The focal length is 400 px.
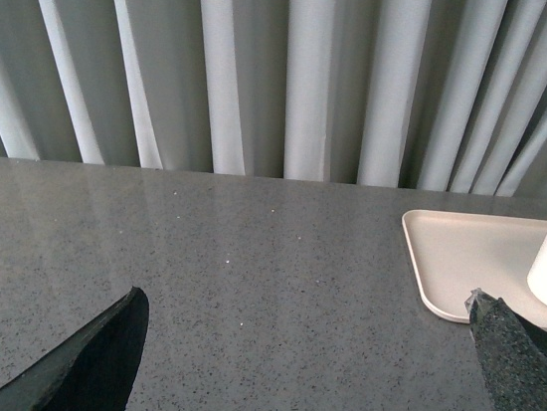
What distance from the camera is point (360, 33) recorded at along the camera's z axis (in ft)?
1.960

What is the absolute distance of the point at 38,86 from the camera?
0.711 metres

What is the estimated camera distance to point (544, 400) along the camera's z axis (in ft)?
0.243

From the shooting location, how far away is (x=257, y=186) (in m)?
0.688

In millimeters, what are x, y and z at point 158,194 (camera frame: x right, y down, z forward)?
(-190, -18, 655)

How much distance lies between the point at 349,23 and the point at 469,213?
341mm

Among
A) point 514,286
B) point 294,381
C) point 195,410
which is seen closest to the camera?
point 195,410

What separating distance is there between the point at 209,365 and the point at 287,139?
42.3 cm

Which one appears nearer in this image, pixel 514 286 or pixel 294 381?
pixel 294 381

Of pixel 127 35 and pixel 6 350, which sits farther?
pixel 127 35

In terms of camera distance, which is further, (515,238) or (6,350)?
(515,238)

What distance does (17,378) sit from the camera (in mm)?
66

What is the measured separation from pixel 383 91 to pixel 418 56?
68 mm

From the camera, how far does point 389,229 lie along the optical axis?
57.6 centimetres

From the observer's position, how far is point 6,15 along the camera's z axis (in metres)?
0.642

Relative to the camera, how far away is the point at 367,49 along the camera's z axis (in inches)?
24.03

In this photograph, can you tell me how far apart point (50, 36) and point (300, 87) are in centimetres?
39.1

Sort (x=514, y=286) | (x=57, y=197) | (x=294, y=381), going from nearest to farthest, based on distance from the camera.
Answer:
(x=294, y=381) → (x=514, y=286) → (x=57, y=197)

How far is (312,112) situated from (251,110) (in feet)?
0.337

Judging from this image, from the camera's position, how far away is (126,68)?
61.6 cm

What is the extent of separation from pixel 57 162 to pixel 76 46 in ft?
0.793

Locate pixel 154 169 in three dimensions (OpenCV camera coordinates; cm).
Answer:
(-22.1, -6.6, 73.9)

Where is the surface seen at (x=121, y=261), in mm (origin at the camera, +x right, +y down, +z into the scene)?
(-192, 71, 498)
